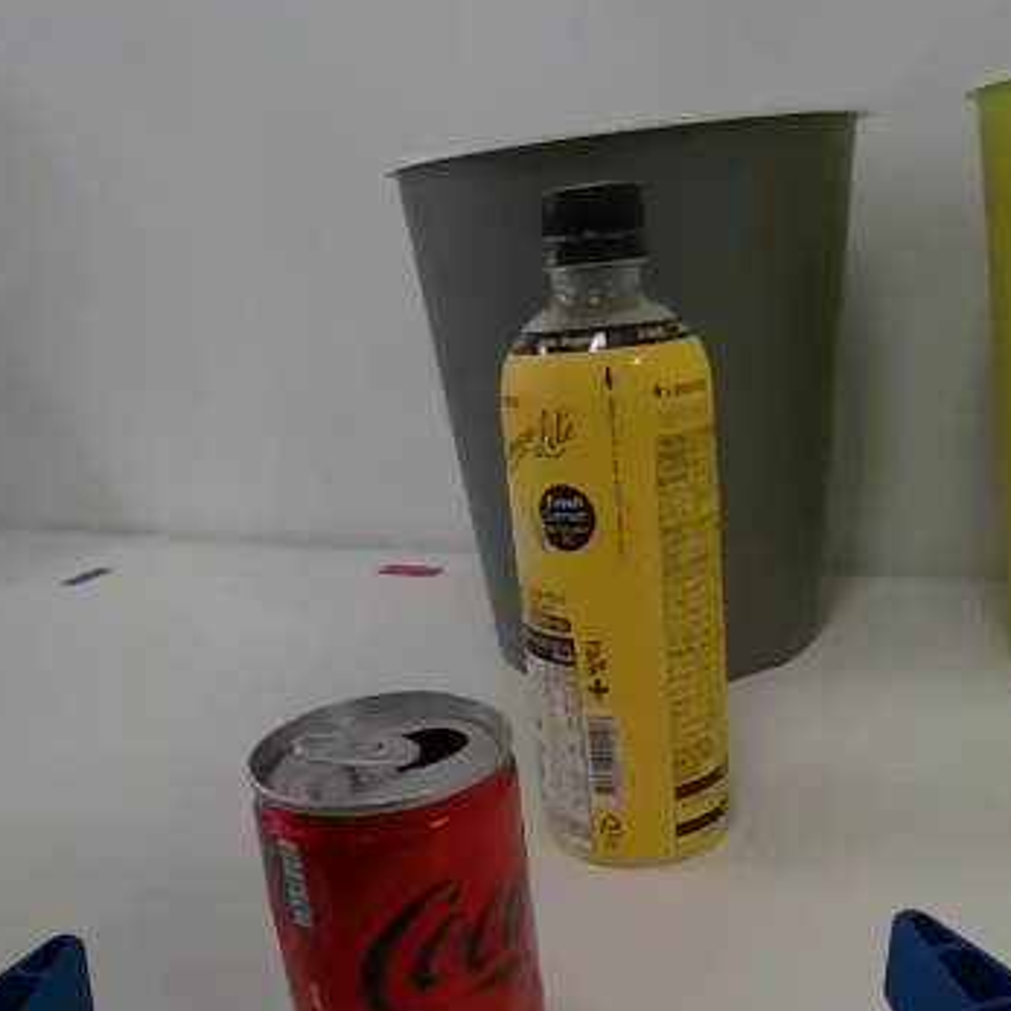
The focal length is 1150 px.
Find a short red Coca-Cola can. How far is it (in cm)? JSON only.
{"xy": [409, 960], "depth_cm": 21.4}
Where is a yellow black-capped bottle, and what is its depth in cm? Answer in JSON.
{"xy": [616, 537], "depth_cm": 32.9}
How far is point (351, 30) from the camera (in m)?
0.663
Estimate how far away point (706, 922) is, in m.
0.338
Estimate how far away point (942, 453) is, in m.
0.581
